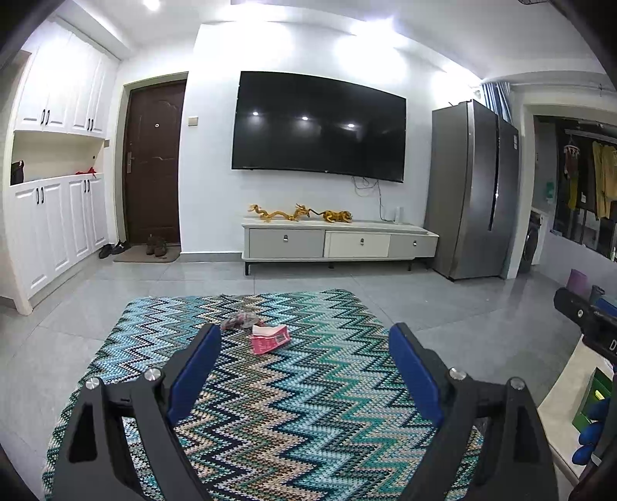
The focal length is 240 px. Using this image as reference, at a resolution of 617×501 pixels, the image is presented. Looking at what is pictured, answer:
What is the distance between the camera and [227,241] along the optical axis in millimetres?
2022

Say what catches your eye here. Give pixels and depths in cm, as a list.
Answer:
- pink wrapper [270, 338]: 40.2 cm
- zigzag blanket [270, 405]: 28.5 cm
- darker crumpled wrapper [240, 321]: 45.5 cm

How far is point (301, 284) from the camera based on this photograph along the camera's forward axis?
174.9cm

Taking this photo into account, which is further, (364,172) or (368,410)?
(364,172)

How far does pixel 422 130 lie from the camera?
1987mm

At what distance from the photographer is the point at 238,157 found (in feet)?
5.662

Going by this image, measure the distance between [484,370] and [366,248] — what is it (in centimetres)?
136.9

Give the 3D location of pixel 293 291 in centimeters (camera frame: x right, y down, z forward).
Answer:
(-8.5, 22.2, 165.1)

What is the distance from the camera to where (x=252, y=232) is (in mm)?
1731

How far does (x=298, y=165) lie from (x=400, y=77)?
150.4 centimetres

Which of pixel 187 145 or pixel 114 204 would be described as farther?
pixel 114 204

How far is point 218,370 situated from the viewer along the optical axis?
13.33 inches

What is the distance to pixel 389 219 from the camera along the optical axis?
2241mm

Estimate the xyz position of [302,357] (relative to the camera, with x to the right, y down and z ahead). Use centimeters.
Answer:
(-0.5, 17.1, 38.9)

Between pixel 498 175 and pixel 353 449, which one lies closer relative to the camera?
pixel 353 449

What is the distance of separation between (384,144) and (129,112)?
9.569 ft

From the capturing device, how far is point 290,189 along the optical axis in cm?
196.1

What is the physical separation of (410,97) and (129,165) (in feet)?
10.577
